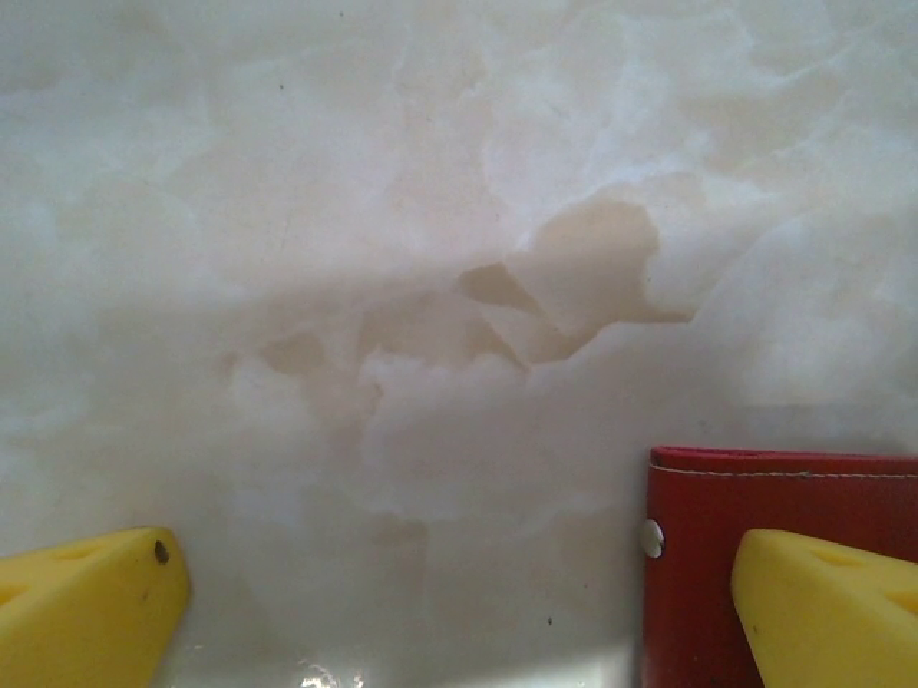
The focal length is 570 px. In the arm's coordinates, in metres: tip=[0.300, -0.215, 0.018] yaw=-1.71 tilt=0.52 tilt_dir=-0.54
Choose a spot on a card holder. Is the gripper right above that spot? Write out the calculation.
Card holder: at (717, 502)
Going straight down, the gripper lands at: (445, 541)
Offset right in the picture: about 0.046 m
Offset up in the picture: about 0.008 m
Picture right, in the arm's axes = (cos(yaw), sin(yaw)) = (cos(-1.71), sin(-1.71)) = (-0.139, -0.990)
Picture up, in the arm's axes = (-sin(yaw), cos(yaw)) = (0.990, -0.139)
Move = offset right * picture right + offset up * picture up = 0.046 * (-0.139, -0.990) + 0.008 * (0.990, -0.139) = (0.002, -0.047) m
Goal = tip + move = (0.300, -0.215) + (0.002, -0.047) = (0.302, -0.262) m
Distance to move = sqrt(0.002^2 + (-0.047)^2) = 0.047 m
Lined up (within 0.02 m)? 0.047 >= 0.02, so no
